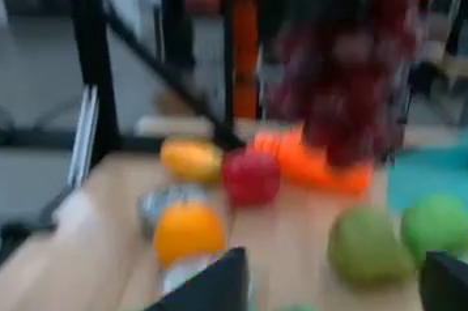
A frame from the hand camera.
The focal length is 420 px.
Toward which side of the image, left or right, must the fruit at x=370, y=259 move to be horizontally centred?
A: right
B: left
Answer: B
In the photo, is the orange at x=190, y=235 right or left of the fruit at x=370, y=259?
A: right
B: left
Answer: B
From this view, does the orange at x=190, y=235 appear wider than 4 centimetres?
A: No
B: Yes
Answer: B
